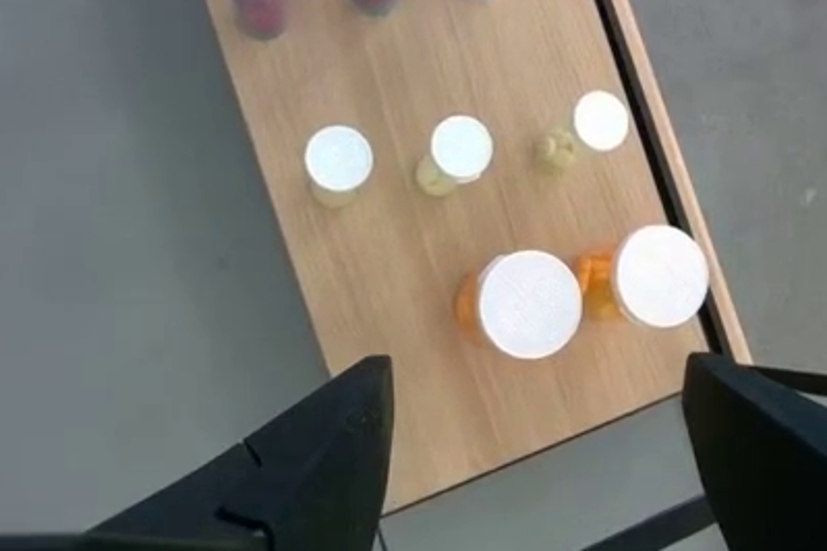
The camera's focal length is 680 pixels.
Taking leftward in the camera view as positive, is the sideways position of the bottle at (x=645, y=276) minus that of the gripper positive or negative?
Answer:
negative
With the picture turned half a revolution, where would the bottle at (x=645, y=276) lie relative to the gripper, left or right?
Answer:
left
